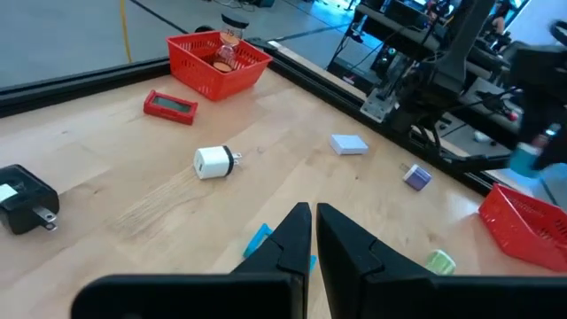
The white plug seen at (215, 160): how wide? roughly 3.3 centimetres
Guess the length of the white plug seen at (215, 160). I'd say 4.8 centimetres.
